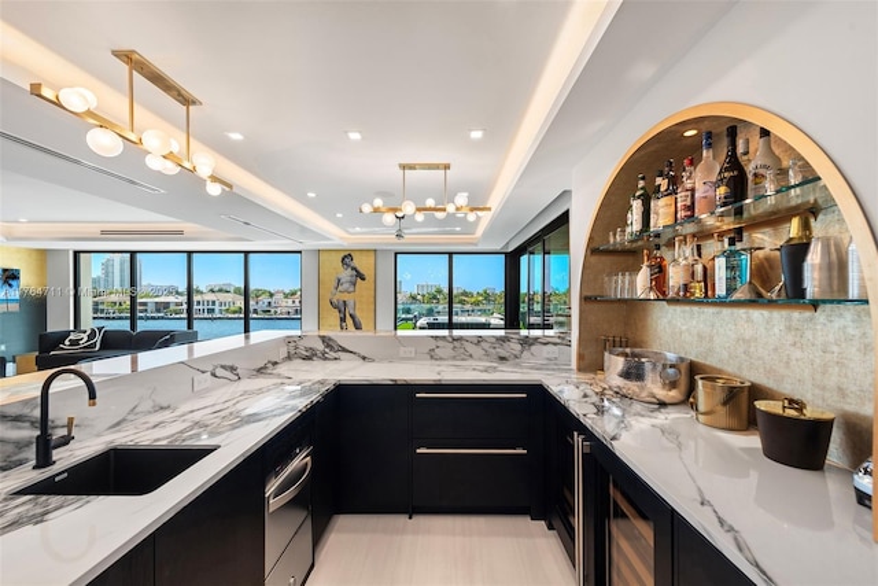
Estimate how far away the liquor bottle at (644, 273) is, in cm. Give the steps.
Opposite edges: (643, 250), (643, 298)
Physical size ≈ 25.2 cm
Apparent size = 298 − 250 = 48 px
Focal length ≈ 380 px
Distance = focal length × physical size ÷ apparent size = 380 × 25.2 ÷ 48 = 199.5 cm
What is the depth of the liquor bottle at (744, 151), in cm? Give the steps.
Opposite edges: (744, 137), (745, 169)
Physical size ≈ 11.9 cm
Apparent size = √((745 − 744)² + (169 − 137)²) = 32 px
Distance = focal length × physical size ÷ apparent size = 380 × 11.9 ÷ 32 = 141.3 cm
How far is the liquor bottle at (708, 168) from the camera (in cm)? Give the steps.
Opposite edges: (710, 131), (701, 216)
Physical size ≈ 33.4 cm
Apparent size = √((710 − 701)² + (216 − 131)²) = 85 px
Distance = focal length × physical size ÷ apparent size = 380 × 33.4 ÷ 85 = 149.3 cm
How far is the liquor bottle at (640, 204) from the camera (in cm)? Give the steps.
Opposite edges: (640, 174), (639, 234)
Physical size ≈ 30.5 cm
Apparent size = √((640 − 639)² + (234 − 174)²) = 60 px
Distance = focal length × physical size ÷ apparent size = 380 × 30.5 ÷ 60 = 193.2 cm
